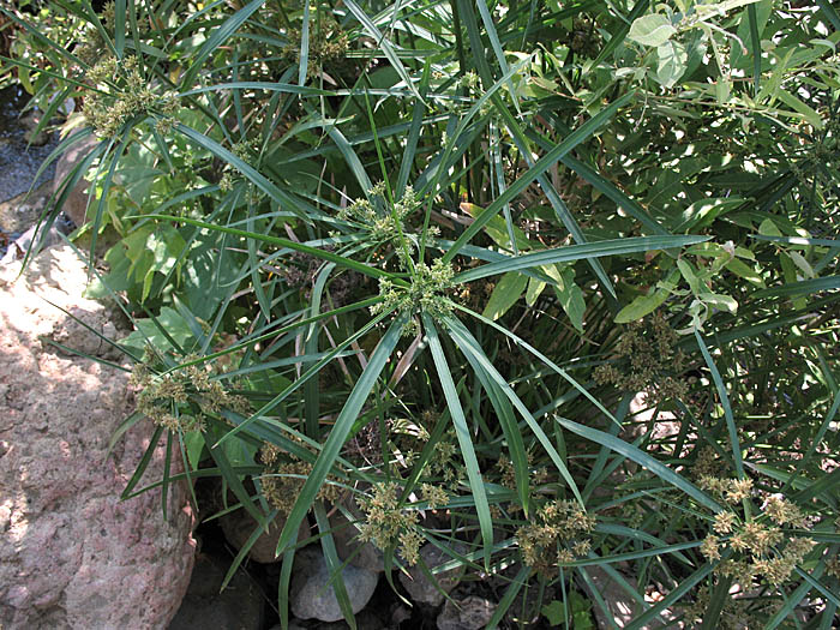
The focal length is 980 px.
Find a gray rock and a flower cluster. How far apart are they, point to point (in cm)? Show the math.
Gray rock: pixel (81, 187), depth ≈ 120.6 cm
Flower cluster: pixel (180, 394), depth ≈ 75.0 cm
Offset in the image plane ≈ 32.0 cm
Depth offset = 120.6 − 75.0 = 45.6 cm
Distance = √(offset in the image plane² + depth offset²) = √(32.0² + 45.6²) = 55.7 cm
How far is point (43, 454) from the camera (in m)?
0.906
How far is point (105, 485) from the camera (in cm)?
92.1
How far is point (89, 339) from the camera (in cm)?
99.8
